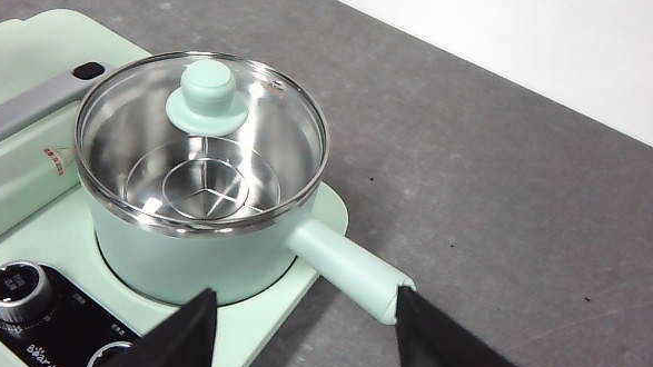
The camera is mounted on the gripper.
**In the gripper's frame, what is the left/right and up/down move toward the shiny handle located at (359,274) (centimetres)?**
right 3.1, then down 8.5

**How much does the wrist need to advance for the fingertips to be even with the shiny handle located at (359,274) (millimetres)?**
153

